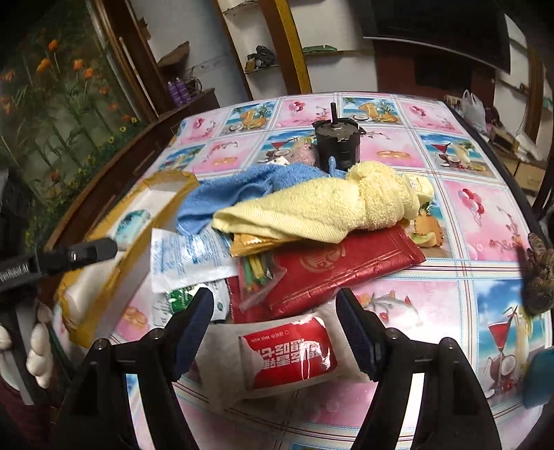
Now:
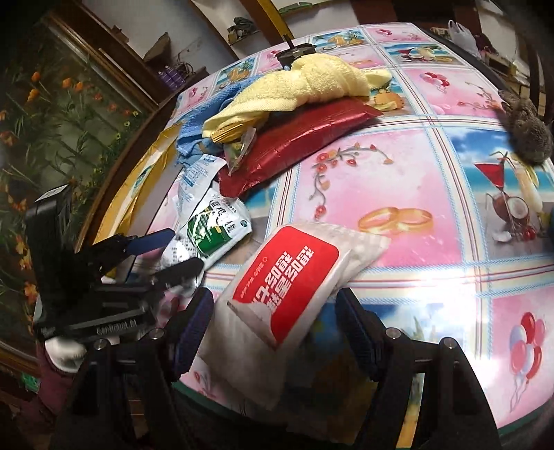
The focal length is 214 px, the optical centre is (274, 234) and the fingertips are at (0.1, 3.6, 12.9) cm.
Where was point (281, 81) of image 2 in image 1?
[337, 203]
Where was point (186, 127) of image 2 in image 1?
[191, 200]
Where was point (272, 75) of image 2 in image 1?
[326, 185]
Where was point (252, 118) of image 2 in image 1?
[288, 239]
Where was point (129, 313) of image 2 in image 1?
out of view
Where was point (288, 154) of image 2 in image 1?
[321, 298]
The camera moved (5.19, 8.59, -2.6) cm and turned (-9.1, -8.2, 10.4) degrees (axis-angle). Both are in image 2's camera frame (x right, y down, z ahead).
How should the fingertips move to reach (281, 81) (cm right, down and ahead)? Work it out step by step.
Match in image 1: (337, 203)
Lens distortion: significant, but it mostly cancels in the depth
Without the rotation = (337, 203) rotated by (9.1, 8.2, -10.4) degrees = (365, 149)
Disparity in x = 365 - 281 = 84 px
Pixels from centre = 365 - 274 = 91 px
Depth = (focal length * move right - pixels from centre * move ahead) / disparity = (214 * 5.19 - 91 * (-2.6)) / 84 = (1110.66 - (-236.6)) / 84 = 1347.26 / 84 = 16.0 cm
Right of the camera ~ 0.6 cm
Down from the camera ~ -14.0 cm
Offset = (right, down, depth) - fingertips = (0.6, -14.0, 16.0) - (0.1, 3.6, 12.9) = (0.5, -17.6, 3.1) cm
Would closing now pinch that exact spot? no
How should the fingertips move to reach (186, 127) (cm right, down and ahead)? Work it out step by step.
Match in image 1: (191, 200)
Lens distortion: too large to triangulate
Depth by eye ~ 24.0 cm
Right of the camera ~ -11.7 cm
Down from the camera ~ -14.2 cm
Offset = (right, down, depth) - fingertips = (-11.7, -14.2, 24.0) - (0.1, 3.6, 12.9) = (-11.8, -17.8, 11.1) cm
Would closing now pinch that exact spot? no
